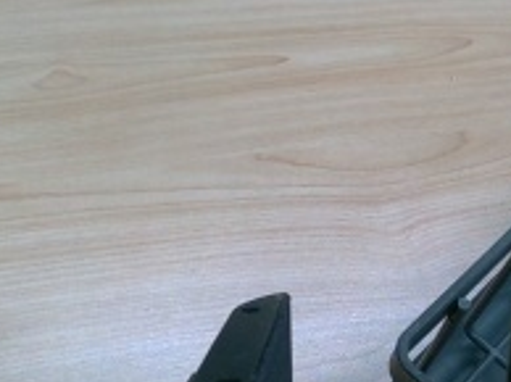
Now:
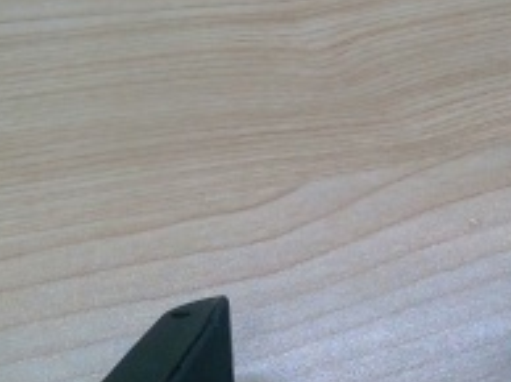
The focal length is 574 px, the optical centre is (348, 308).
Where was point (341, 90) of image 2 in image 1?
[410, 268]
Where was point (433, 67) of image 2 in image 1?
[468, 252]
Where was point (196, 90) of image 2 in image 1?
[316, 261]
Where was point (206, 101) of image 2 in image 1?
[324, 270]
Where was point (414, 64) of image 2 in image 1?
[456, 248]
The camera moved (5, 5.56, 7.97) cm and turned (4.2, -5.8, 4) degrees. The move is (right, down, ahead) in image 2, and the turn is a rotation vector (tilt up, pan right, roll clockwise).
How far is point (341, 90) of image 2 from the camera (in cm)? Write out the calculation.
In image 1: (410, 268)
Lens distortion: small
Corrected for the turn = (410, 268) rotated by (-4.2, 5.8, -4) degrees = (468, 304)
Disparity in y = 304 - 90 = 214 px
Pixels from centre = 304 - 308 = -4 px
Depth = (focal length * move down - pixels from centre * move ahead) / disparity = (574 * 5.56 - (-4) * 7.97) / 214 = (3191.44 - (-31.88)) / 214 = 3223.32 / 214 = 15.1 cm
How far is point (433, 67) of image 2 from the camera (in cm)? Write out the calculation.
In image 1: (468, 252)
Lens distortion: small
Corrected for the turn = (468, 252) rotated by (-4.2, 5.8, -4) degrees = (527, 283)
Disparity in y = 283 - 67 = 216 px
Pixels from centre = 283 - 308 = -25 px
Depth = (focal length * move down - pixels from centre * move ahead) / disparity = (574 * 5.56 - (-25) * 7.97) / 216 = (3191.44 - (-199.25)) / 216 = 3390.69 / 216 = 15.7 cm
